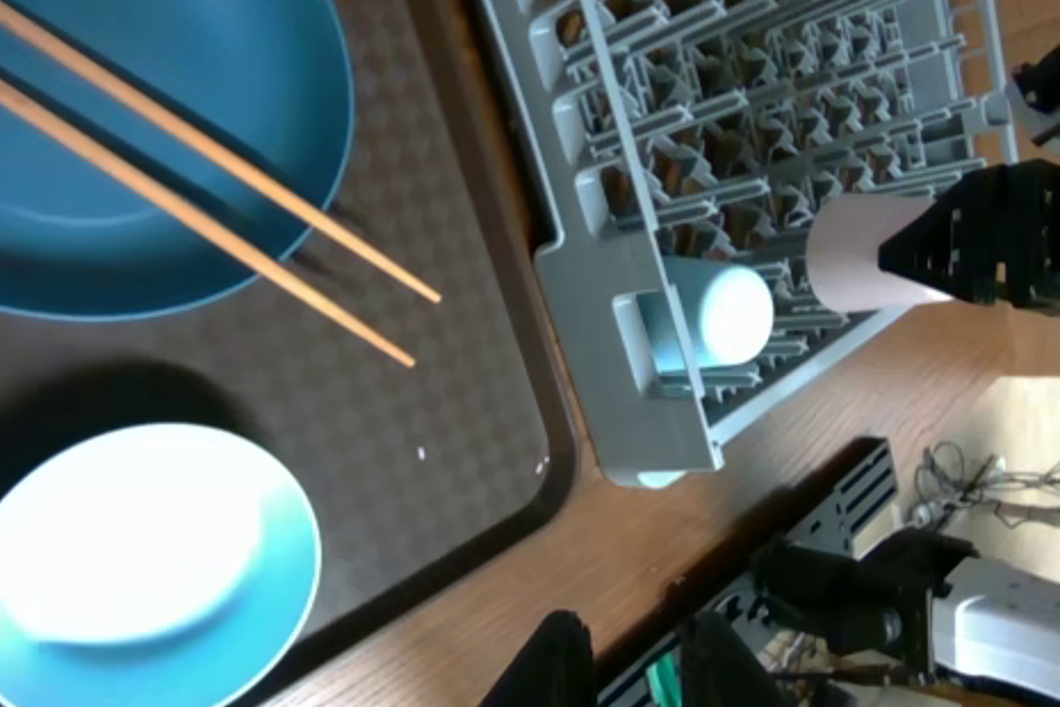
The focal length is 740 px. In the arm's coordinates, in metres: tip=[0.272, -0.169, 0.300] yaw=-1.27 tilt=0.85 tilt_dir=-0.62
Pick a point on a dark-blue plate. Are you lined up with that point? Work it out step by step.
Dark-blue plate: pixel (26, 236)
Where the gripper would land if lowered straight down: (164, 469)
Gap right in the picture ≈ -0.048 m
Gap up in the picture ≈ 0.093 m
Picture right, in the arm's axes = (cos(yaw), sin(yaw)) = (cos(-1.27), sin(-1.27)) = (0.296, -0.955)
Picture up, in the arm's axes = (-sin(yaw), cos(yaw)) = (0.955, 0.296)
Move = gap right × picture right + gap up × picture up = -0.048 × (0.296, -0.955) + 0.093 × (0.955, 0.296) = (0.075, 0.073) m
Target = tip + move = (0.272, -0.169) + (0.075, 0.073) = (0.347, -0.096) m
Length of the move = √(0.075² + 0.073²) = 0.105 m
Lined up (within 0.02 m)? 0.105 ≥ 0.02, so no
